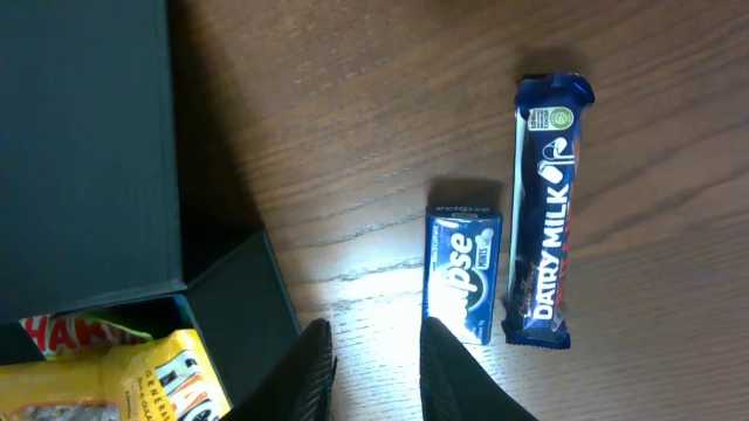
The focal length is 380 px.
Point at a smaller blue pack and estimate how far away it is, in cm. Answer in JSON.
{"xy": [464, 227], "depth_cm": 19.3}
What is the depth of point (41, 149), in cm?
19.3
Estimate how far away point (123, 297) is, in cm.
16.6
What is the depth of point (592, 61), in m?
0.182
